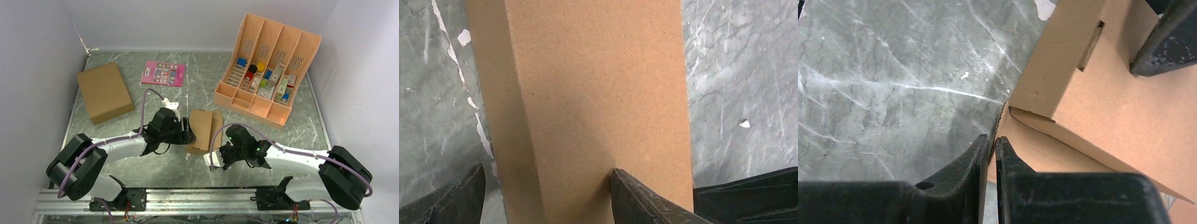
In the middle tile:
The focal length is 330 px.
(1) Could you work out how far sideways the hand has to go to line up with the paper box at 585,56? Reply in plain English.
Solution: 0.5 inches right, more or less.
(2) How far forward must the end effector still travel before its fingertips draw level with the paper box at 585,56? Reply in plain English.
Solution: The paper box at 585,56 is 1.1 inches ahead.
